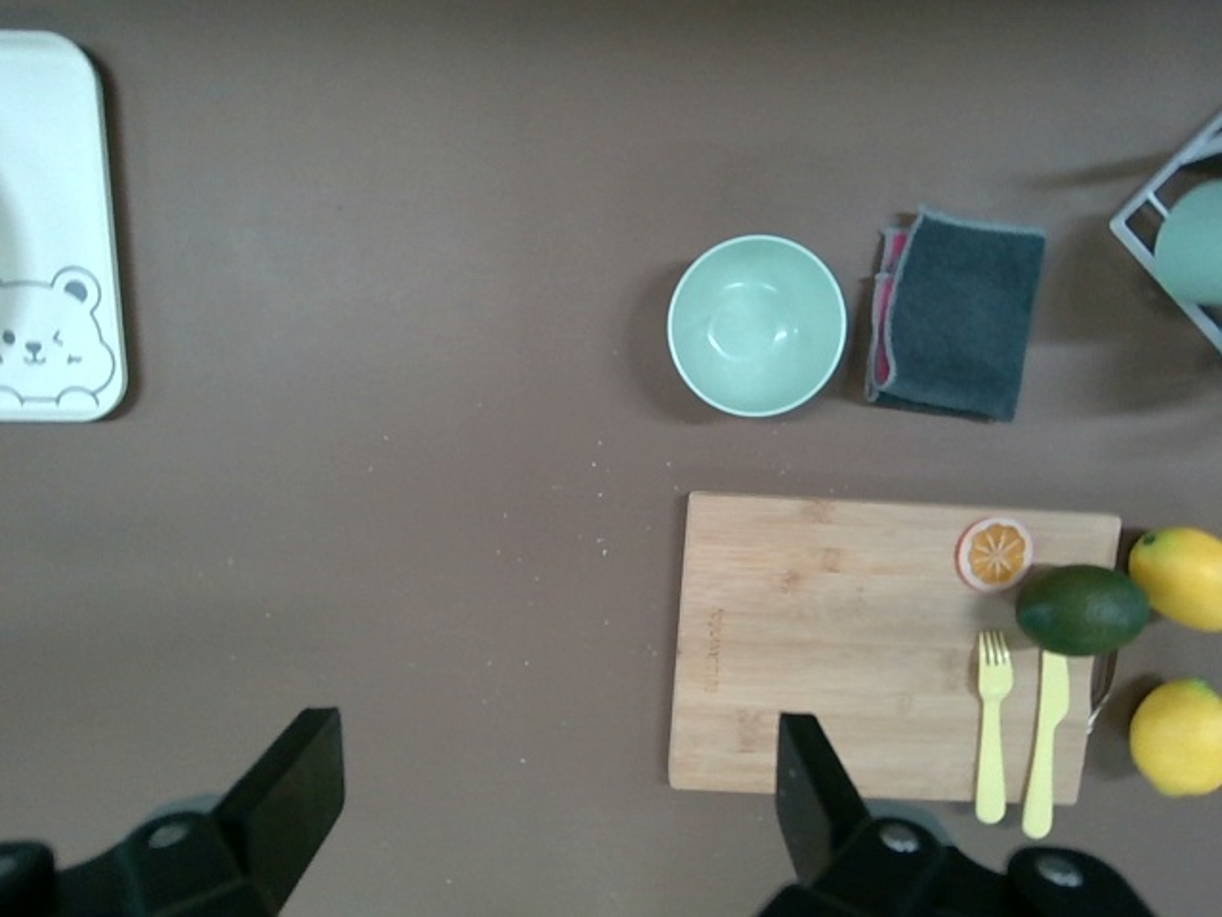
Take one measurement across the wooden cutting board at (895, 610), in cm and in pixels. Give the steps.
Real size ≈ 23.7 cm
Edge pixels: (887, 796), (901, 504)
Size in pixels = √((901 - 887)² + (796 - 504)²) = 292 px
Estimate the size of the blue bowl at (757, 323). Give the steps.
Real size ≈ 12.0 cm
Edge pixels: (758, 235), (758, 415)
Size in pixels = 415 - 235 = 180 px
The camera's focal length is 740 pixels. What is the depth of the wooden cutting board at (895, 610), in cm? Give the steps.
Distance from the camera = focal length · real size / size in pixels = 740 · 23.7 / 292 = 60.1 cm
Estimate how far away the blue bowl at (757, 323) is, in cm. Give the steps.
Distance from the camera = focal length · real size / size in pixels = 740 · 12.0 / 180 = 49.3 cm
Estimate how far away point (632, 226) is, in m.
0.53
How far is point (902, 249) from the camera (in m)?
0.53
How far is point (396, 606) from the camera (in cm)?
57.5
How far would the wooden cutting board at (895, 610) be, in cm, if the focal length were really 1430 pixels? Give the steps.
Distance from the camera = focal length · real size / size in pixels = 1430 · 23.7 / 292 = 116.1 cm
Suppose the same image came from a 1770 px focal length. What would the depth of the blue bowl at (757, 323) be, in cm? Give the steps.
Distance from the camera = focal length · real size / size in pixels = 1770 · 12.0 / 180 = 118.0 cm
